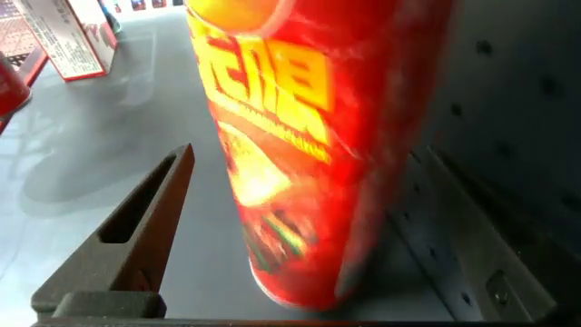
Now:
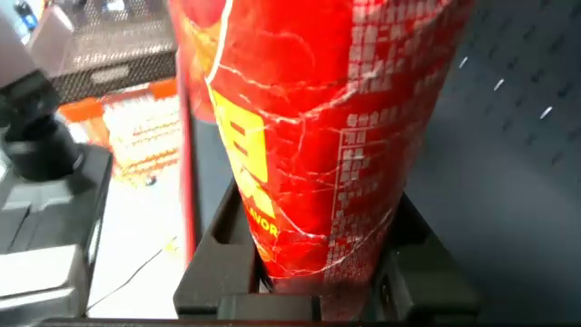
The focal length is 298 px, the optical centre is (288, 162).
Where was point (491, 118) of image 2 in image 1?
hidden
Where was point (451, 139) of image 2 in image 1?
hidden
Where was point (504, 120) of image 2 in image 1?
hidden
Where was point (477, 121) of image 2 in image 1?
hidden
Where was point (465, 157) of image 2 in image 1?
hidden
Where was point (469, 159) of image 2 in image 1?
hidden
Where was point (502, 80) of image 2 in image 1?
hidden
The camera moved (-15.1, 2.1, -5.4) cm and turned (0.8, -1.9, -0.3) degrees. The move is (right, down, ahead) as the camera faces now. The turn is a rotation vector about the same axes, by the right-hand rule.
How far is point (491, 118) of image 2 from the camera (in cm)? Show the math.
In image 1: hidden, so can't triangulate
Depth by eye ≈ 30.0 cm
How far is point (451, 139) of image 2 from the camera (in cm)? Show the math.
In image 1: hidden, so can't triangulate
Depth by eye ≈ 30.9 cm
